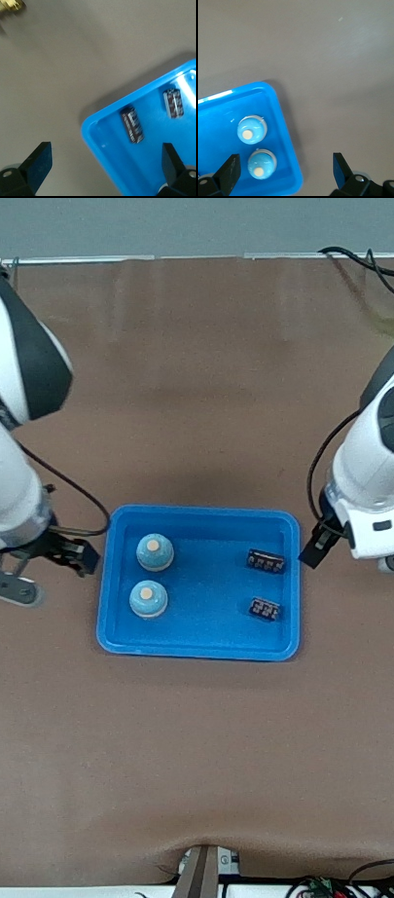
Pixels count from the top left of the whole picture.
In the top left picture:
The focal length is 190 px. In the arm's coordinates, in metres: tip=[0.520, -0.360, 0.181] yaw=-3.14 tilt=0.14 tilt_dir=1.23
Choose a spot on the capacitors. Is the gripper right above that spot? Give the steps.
Capacitors: at (132, 125)
Going straight down, the gripper lands at: (117, 93)
Error right in the image ≈ 0.027 m
Error up in the image ≈ -0.050 m
Image right, in the arm's axes = (cos(yaw), sin(yaw)) = (cos(-3.14), sin(-3.14)) = (-1.000, -0.002)
Image up, in the arm's axes = (-sin(yaw), cos(yaw)) = (0.002, -1.000)
Move = error right · image right + error up · image up = 0.027 · (-1.000, -0.002) + (-0.050) · (0.002, -1.000) = (-0.027, 0.050) m
New position = tip + move = (0.520, -0.360) + (-0.027, 0.050) = (0.493, -0.310) m
Distance to move = √((-0.027)² + 0.050²) = 0.057 m
Lined up (within 0.02 m)? 0.057 ≥ 0.02, so no
